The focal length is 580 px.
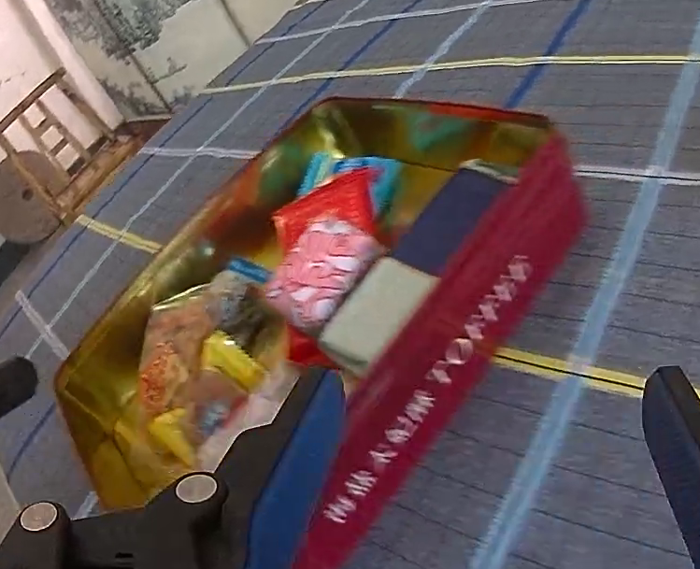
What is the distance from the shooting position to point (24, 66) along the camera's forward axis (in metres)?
2.602

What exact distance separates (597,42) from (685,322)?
0.794 feet

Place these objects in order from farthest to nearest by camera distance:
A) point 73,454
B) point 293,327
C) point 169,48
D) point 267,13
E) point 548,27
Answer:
point 169,48 → point 267,13 → point 548,27 → point 73,454 → point 293,327

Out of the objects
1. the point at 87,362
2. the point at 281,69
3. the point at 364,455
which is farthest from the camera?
the point at 281,69

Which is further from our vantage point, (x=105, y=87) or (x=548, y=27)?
(x=105, y=87)

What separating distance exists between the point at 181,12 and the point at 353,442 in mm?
1516

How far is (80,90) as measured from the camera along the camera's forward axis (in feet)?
6.782

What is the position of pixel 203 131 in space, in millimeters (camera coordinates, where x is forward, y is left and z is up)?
(570, 157, 152)

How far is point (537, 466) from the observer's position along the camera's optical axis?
7.22 inches

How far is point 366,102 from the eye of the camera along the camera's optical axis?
315mm

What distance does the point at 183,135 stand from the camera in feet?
1.947

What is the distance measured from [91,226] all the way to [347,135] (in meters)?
0.345

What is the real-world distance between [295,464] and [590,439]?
126mm

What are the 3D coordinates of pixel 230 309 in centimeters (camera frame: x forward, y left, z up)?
(29.3, 6.2, -1.4)

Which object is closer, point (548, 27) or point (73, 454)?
point (73, 454)

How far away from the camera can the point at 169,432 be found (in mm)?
241

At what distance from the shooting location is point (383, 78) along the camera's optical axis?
17.56 inches

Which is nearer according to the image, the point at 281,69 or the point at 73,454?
the point at 73,454

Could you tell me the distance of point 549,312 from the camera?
0.222 metres

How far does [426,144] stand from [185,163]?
30.5 cm

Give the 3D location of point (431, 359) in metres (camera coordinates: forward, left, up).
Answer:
(0.196, -0.027, -0.026)

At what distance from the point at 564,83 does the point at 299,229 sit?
18.6 cm

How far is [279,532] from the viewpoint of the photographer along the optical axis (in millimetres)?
84
